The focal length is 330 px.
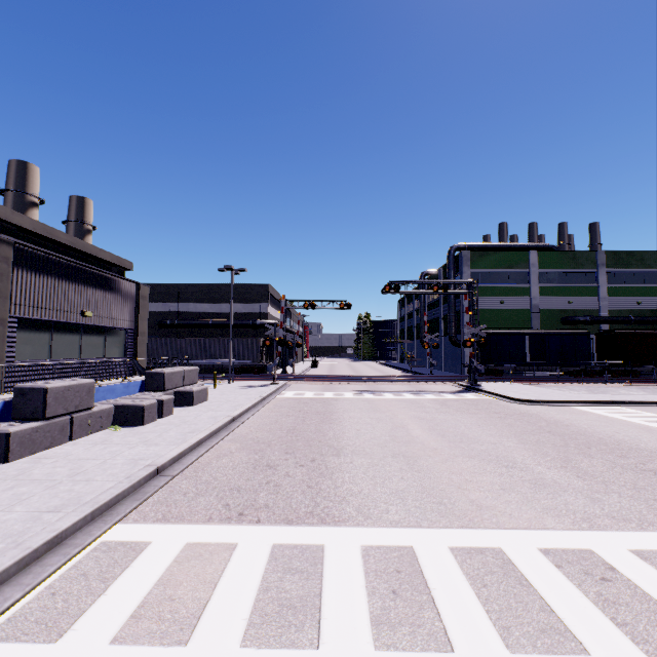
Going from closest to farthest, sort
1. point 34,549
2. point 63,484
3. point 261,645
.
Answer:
point 261,645 < point 34,549 < point 63,484

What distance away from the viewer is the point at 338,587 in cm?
434

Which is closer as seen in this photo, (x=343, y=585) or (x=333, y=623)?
(x=333, y=623)

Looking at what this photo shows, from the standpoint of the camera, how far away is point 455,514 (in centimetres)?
629

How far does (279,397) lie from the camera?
70.8ft

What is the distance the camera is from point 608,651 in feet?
11.3

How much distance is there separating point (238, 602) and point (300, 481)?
377 cm

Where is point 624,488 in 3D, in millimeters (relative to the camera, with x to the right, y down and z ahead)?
(6818, 3675, 7562)

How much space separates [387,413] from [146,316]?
46.8 feet

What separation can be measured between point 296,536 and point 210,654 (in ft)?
7.40

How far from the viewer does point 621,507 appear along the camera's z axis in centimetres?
661

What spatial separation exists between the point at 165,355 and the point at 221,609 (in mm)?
34904

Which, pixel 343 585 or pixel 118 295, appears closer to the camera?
pixel 343 585

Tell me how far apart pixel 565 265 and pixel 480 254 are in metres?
10.1

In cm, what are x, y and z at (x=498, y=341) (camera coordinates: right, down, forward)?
(1754, 132, 3391)

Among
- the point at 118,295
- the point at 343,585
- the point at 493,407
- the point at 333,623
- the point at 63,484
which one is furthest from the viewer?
the point at 493,407

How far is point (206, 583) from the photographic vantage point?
440cm

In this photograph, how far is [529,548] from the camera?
522 centimetres

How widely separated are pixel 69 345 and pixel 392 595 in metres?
15.1

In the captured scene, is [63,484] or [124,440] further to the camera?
[124,440]

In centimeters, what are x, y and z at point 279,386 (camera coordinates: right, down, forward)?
(-383, 456, 2583)

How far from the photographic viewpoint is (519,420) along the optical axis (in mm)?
14938

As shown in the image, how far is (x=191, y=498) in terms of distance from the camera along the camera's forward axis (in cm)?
691
